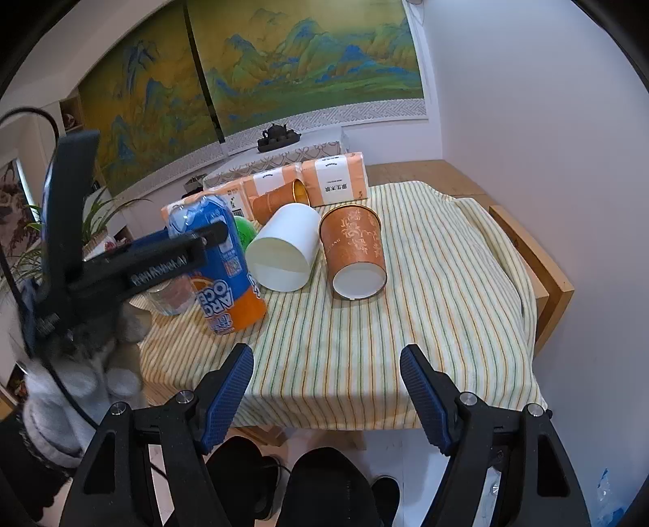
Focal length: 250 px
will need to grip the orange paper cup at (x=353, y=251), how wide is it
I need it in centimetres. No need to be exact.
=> 6 centimetres
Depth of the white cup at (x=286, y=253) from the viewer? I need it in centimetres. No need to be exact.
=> 26 centimetres
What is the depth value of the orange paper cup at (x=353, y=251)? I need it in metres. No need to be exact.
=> 0.23 metres
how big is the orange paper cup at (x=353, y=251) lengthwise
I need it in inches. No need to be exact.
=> 4 inches
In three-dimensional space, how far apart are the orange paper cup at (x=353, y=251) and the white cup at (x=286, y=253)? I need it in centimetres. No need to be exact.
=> 7 centimetres
